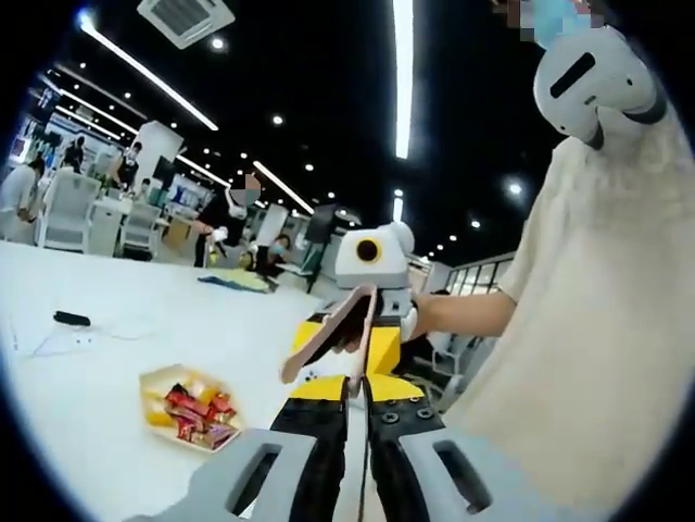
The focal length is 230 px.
[request] Who's closer to the camera, point column 315, row 223 or point column 179, row 380?
[reply] point column 179, row 380
[request] How far from point column 209, row 181 is point column 179, row 380? Round it.
[reply] about 5.7 meters
[request] Tell me the distance between the camera and point column 234, row 291. Round it.
[reply] about 1.1 meters
[request] Please identify which of point column 443, row 175 and point column 267, row 228 is nearest the camera.
[reply] point column 443, row 175
